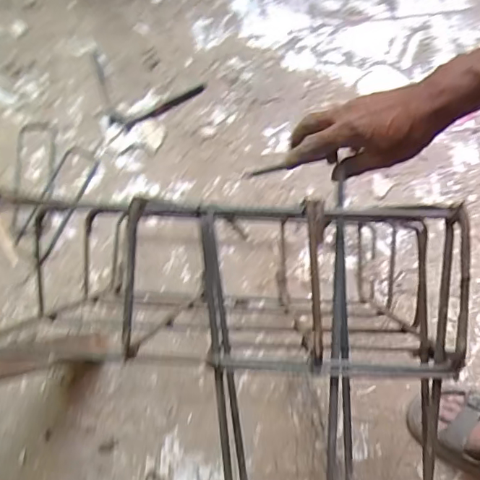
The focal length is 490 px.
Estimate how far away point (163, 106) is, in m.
1.018
